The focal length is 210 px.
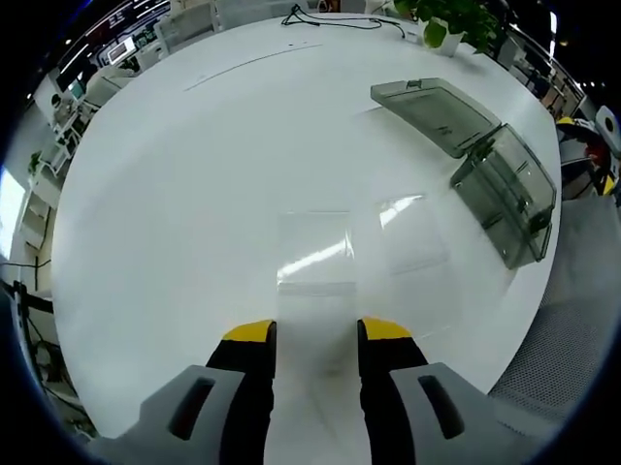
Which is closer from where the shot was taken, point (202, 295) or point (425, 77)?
point (202, 295)

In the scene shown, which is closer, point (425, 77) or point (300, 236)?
point (300, 236)

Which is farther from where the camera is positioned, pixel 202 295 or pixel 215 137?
pixel 215 137

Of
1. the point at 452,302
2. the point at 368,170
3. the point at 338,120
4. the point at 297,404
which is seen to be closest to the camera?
the point at 297,404

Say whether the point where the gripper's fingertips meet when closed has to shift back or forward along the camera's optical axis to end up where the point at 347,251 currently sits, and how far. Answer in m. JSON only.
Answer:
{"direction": "forward", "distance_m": 0.023}

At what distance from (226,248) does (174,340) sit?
0.288ft

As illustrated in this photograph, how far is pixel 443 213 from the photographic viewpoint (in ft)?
0.487

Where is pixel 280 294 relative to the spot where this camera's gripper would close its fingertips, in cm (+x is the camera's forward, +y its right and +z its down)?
(1.3, -2.6, -1.8)

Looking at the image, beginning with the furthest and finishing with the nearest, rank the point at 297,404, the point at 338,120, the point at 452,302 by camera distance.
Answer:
1. the point at 338,120
2. the point at 452,302
3. the point at 297,404

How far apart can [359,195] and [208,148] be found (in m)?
0.157

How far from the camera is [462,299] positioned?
0.122 meters

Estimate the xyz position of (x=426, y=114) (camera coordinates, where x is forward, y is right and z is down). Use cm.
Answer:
(16.1, 11.4, -12.0)

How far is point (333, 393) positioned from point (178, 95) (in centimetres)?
45.0

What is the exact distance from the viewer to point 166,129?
19.9 cm

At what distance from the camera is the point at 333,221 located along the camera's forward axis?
0.146 meters

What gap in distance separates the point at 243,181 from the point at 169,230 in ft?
0.260

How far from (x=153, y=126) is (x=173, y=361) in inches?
12.29

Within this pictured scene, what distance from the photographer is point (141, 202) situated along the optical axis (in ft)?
0.513

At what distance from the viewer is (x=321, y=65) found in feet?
0.803

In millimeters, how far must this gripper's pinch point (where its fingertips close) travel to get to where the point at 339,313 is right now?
15

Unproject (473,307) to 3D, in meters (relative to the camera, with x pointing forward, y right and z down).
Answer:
(0.119, 0.127, 0.061)

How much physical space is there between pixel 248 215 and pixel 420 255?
0.433 feet

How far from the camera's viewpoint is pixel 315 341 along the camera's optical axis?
11.7cm

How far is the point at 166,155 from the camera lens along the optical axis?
179 mm

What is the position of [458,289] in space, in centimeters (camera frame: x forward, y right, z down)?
(12.6, 11.1, 4.5)

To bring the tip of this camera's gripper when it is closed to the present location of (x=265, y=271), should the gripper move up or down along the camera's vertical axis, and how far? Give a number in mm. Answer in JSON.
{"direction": "up", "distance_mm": 31}

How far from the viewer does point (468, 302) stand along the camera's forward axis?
12.1cm
